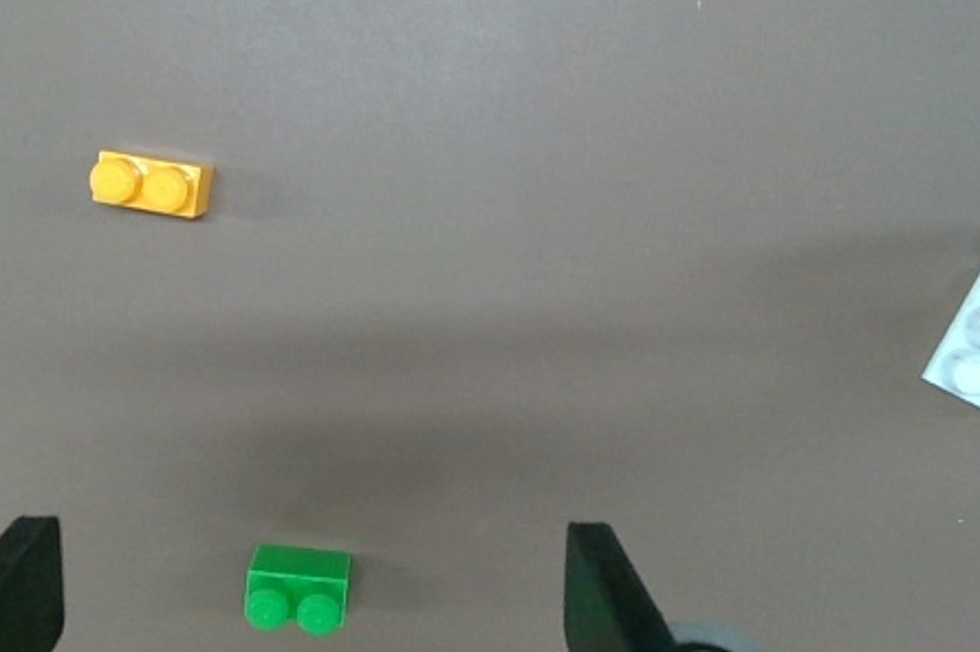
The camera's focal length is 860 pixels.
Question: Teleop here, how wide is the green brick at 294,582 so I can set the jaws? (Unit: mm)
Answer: The real width of the green brick at 294,582 is roughly 43 millimeters.

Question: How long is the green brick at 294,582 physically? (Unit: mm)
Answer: A ruler laid along the green brick at 294,582 would read about 62 millimeters.

